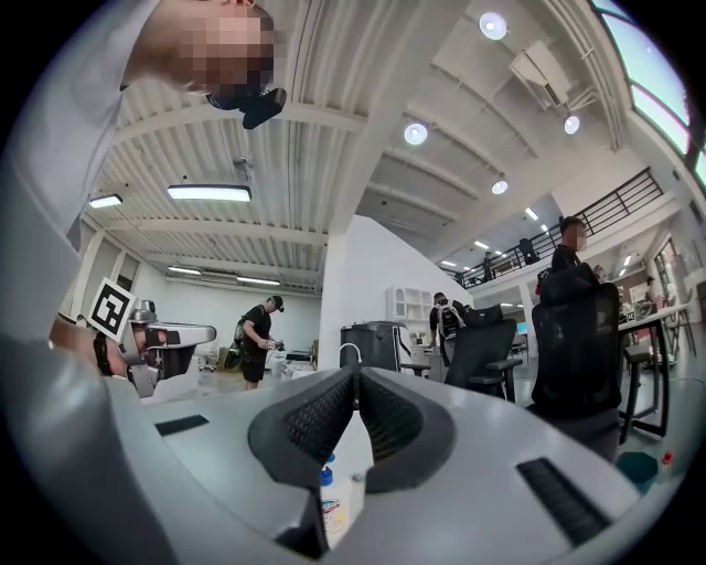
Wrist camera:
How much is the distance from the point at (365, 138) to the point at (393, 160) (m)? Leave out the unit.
4.5

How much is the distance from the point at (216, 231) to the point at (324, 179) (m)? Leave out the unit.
2.2

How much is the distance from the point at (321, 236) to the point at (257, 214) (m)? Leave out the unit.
1.1

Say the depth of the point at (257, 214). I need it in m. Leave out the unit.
2.3

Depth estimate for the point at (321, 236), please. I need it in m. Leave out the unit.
2.8

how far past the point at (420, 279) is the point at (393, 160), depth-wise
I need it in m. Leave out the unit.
0.8

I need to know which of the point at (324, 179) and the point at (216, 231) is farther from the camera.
point at (216, 231)

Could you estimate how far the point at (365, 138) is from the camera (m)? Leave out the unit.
1.1

